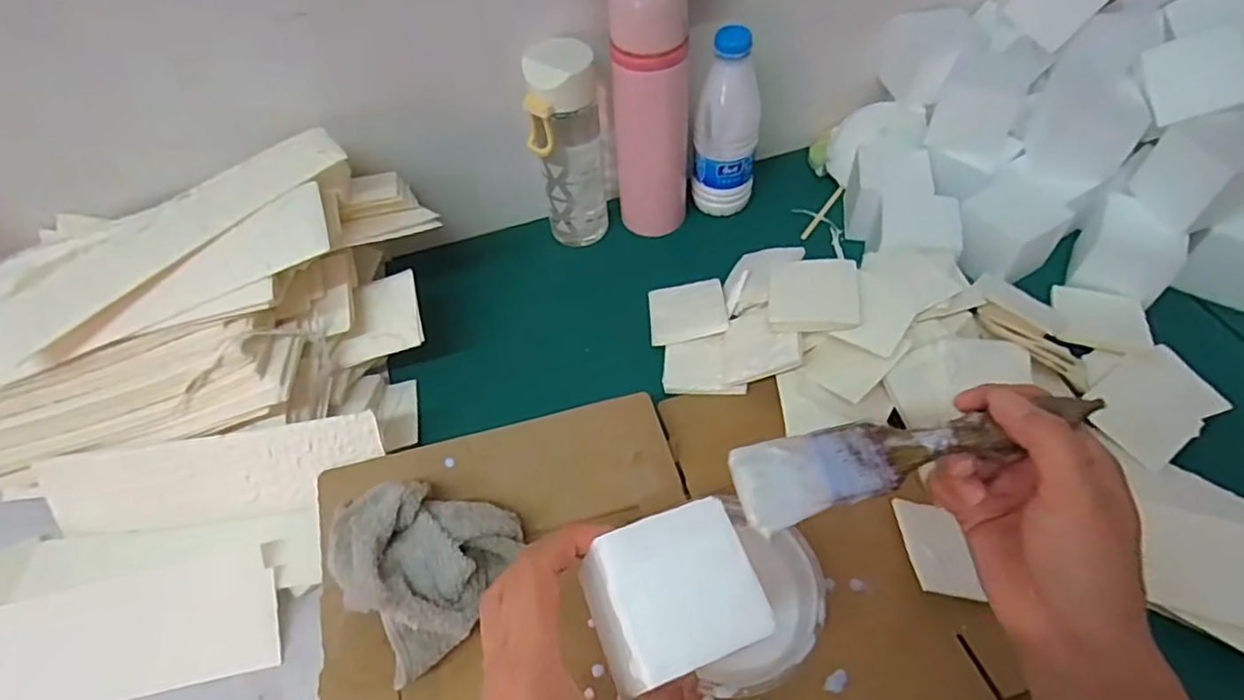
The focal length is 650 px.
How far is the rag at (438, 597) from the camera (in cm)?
42.0
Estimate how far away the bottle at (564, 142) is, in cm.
59.7
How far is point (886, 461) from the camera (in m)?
0.304
